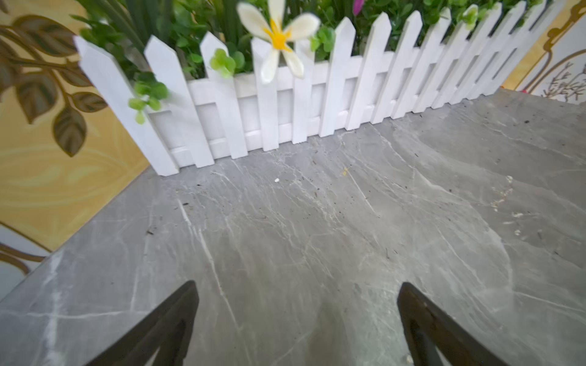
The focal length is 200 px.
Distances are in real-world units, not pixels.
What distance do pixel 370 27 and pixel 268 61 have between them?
0.153 m

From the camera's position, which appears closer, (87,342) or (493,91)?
(87,342)

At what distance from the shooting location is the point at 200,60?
0.152 meters

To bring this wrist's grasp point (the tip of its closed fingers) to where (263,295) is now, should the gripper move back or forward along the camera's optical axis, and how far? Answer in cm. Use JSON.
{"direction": "forward", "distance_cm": 6.0}

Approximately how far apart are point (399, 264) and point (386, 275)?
1.6 centimetres

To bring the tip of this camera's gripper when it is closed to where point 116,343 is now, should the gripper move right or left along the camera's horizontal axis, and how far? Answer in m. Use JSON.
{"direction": "left", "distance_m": 0.054}

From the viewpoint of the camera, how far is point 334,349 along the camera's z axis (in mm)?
138

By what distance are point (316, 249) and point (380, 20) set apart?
0.194 metres

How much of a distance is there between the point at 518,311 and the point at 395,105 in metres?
0.223

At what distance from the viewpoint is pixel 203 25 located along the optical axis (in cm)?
14.5

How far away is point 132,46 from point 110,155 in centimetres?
12.9

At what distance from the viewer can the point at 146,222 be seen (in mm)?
188

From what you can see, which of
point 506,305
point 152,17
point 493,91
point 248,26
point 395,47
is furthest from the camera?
point 493,91

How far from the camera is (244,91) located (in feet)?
0.602

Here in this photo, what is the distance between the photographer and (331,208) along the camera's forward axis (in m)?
0.201

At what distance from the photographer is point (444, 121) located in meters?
0.288

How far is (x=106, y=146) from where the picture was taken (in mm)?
214

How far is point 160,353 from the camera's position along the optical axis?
3.15 inches

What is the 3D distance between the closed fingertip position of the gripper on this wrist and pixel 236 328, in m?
0.079

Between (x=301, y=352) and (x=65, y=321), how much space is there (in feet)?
0.543

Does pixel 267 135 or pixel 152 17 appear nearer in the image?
pixel 152 17

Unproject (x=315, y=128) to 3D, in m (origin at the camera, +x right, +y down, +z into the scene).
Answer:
(0.026, -0.057, 0.251)

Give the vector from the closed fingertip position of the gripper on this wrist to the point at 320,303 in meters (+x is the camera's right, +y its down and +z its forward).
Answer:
(0.019, 0.038, 0.058)

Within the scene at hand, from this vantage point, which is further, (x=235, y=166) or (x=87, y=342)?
(x=235, y=166)

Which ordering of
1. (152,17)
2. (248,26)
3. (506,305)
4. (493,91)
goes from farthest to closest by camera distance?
(493,91) > (506,305) > (152,17) > (248,26)

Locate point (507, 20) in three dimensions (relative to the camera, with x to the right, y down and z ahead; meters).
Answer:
(0.244, -0.169, 0.234)

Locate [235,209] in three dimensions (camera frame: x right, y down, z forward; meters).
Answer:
(-0.057, 0.029, 0.197)
